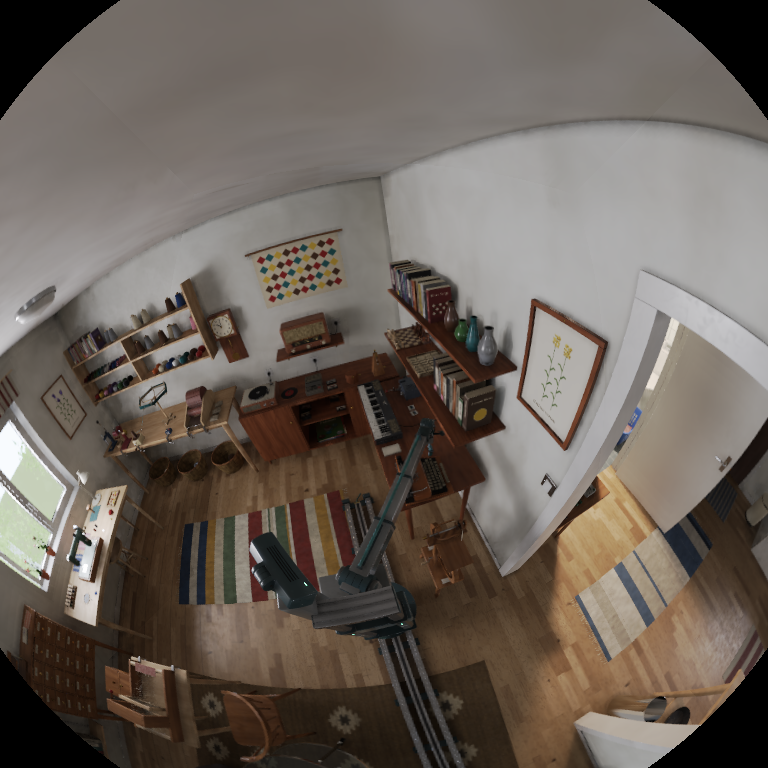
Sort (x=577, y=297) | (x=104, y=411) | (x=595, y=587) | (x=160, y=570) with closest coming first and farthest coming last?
(x=577, y=297)
(x=595, y=587)
(x=160, y=570)
(x=104, y=411)

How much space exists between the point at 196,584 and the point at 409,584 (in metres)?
1.997

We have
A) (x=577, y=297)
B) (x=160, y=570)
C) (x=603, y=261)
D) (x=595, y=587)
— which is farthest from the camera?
(x=160, y=570)

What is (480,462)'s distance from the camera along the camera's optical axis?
1.766 meters

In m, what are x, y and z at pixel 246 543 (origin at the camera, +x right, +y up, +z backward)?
(-1.303, -1.511, -2.143)

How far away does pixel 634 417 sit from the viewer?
2394 mm

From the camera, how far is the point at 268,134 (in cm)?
44.8

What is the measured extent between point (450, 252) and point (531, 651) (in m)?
2.696

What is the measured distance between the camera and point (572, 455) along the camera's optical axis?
85.6 cm

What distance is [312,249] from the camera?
225.2 cm

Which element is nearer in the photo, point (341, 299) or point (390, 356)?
point (341, 299)

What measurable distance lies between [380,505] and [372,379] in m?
1.180

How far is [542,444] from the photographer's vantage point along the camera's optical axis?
104.2 centimetres

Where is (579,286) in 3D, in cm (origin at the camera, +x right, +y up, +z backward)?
(57.5, 28.7, -65.2)

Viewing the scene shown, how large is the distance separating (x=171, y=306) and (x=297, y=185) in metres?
1.560

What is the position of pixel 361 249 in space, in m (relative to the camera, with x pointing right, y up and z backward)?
(-0.207, 1.237, -2.376)

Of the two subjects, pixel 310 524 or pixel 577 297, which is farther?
pixel 310 524

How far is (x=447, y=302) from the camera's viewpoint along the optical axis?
147.1 centimetres

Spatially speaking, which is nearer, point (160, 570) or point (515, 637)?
point (515, 637)

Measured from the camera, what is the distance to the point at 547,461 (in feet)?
3.355

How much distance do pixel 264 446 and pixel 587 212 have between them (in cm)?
304.9

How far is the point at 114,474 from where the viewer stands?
2.190 m

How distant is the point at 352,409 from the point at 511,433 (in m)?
1.727
